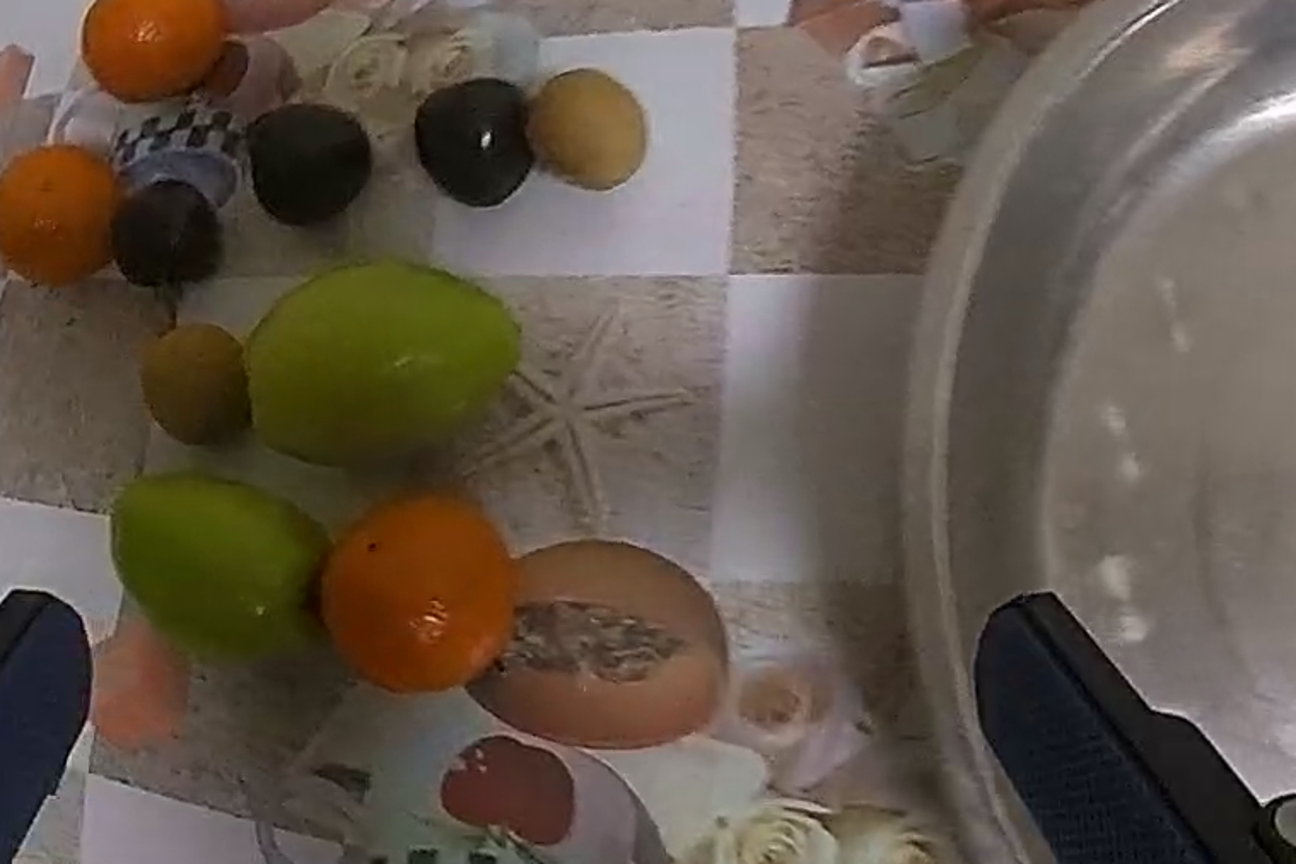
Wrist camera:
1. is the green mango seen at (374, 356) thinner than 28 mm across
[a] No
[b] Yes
a
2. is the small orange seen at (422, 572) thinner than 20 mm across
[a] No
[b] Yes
a
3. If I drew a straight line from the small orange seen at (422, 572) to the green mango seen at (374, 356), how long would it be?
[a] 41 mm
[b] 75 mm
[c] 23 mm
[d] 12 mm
a
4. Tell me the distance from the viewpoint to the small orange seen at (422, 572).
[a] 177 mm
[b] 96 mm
a
